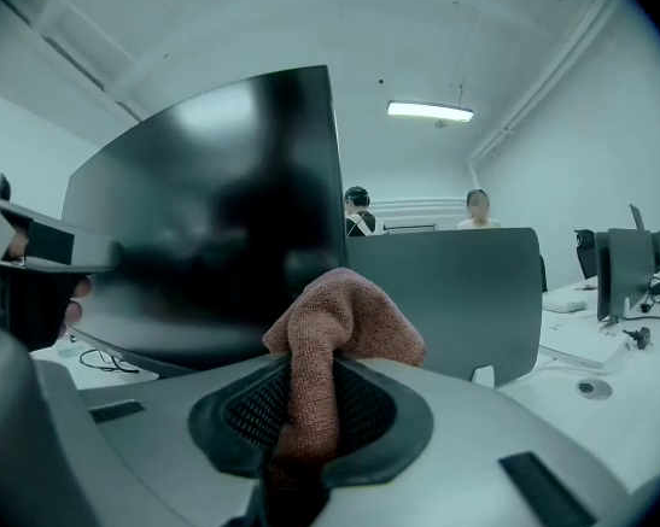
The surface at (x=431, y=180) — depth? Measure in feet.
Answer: 9.4
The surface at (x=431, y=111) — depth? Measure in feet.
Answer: 5.5
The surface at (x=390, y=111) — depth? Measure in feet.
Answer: 5.7
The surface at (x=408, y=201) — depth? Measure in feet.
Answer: 9.0
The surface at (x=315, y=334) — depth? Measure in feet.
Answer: 0.3
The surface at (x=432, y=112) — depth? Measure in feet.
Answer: 5.6
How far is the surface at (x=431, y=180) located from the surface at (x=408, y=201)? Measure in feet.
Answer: 2.4
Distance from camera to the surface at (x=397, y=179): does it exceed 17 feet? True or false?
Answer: False.
